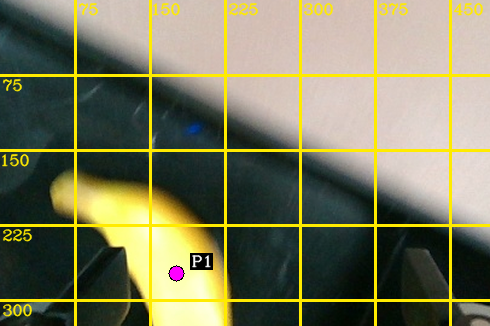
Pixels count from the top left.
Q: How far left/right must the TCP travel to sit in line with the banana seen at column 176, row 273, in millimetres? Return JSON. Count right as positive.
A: {"right_mm": -48}
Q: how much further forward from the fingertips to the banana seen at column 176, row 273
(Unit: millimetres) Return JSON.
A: {"result_mm": 62}
